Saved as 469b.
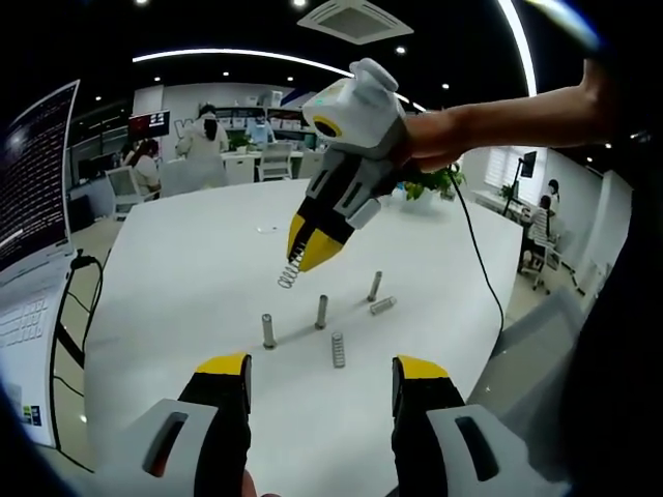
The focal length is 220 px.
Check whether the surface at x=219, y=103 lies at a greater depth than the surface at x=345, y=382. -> yes
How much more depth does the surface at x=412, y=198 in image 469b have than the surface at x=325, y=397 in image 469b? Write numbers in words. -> twenty-six inches
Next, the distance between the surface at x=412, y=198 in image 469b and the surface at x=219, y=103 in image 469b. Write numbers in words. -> two hundred twenty-seven inches
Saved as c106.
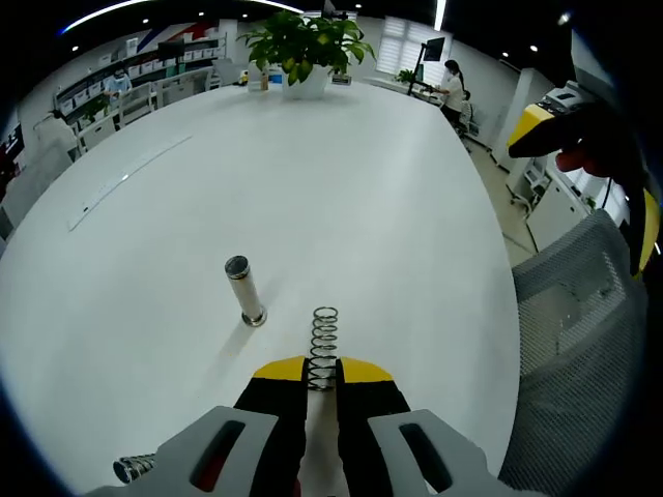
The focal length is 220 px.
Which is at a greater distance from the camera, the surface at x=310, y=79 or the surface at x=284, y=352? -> the surface at x=310, y=79
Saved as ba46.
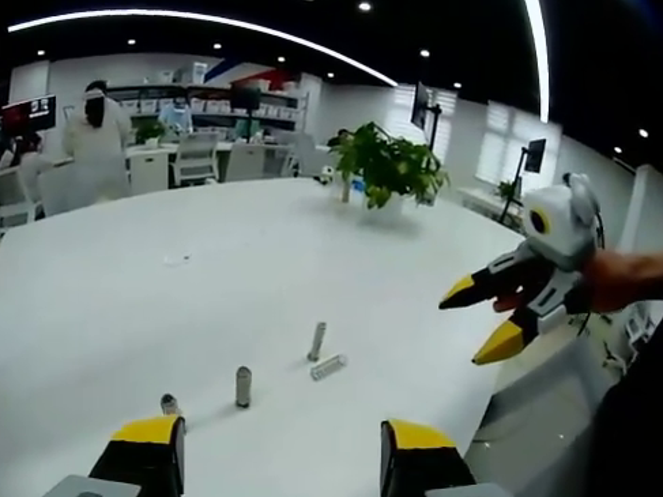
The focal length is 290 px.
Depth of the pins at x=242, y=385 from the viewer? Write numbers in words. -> ten inches
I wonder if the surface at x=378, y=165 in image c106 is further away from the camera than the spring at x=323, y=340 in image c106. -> yes
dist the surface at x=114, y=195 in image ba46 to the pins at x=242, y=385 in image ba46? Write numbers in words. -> forty-eight inches
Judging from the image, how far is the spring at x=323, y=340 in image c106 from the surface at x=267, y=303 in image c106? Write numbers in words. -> two inches
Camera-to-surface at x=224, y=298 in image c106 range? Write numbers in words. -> six inches
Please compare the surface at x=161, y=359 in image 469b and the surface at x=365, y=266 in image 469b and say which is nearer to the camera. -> the surface at x=161, y=359 in image 469b
